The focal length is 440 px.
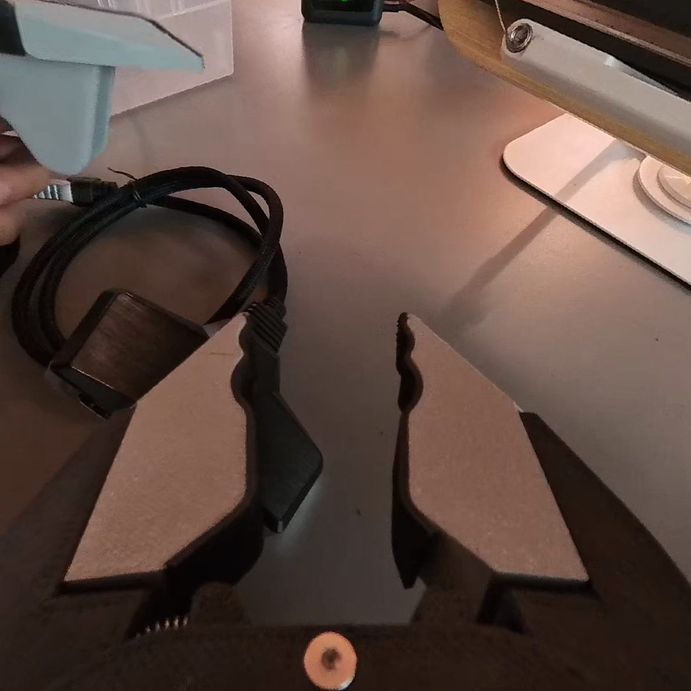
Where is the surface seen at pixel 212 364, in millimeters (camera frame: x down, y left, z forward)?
(5, 33, 106)

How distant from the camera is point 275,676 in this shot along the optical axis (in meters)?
0.047

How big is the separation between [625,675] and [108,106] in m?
0.252

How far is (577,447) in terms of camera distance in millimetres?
196

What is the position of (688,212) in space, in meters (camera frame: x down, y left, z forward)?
(-0.080, -0.209, 0.283)

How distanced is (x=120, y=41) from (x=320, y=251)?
12.9cm

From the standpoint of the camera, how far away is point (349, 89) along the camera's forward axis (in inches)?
14.22

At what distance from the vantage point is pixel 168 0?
0.290m

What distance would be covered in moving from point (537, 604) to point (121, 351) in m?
0.133

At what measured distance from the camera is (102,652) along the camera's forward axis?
0.168 feet

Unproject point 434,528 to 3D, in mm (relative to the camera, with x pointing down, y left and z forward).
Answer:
(29, -14, 68)

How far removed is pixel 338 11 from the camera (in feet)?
1.365

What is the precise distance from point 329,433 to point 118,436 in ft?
0.378

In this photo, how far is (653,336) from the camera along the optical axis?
0.235 m

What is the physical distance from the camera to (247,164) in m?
0.296

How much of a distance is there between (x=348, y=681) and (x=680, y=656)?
4.1 cm

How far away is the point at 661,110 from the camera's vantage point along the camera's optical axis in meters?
0.182
